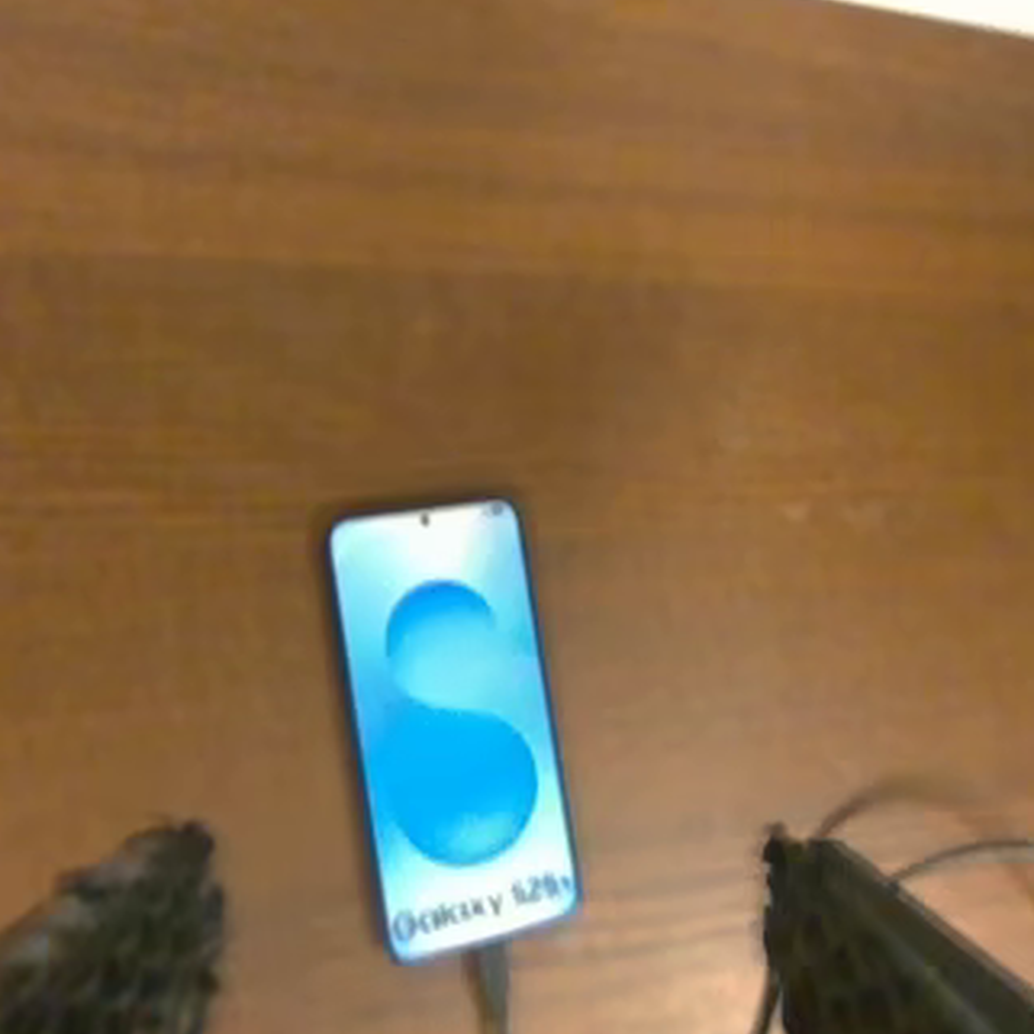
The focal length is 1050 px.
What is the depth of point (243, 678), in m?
0.363
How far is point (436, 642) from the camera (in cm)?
38.2
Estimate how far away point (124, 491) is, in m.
0.357
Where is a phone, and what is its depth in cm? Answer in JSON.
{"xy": [471, 848], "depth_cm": 37.7}
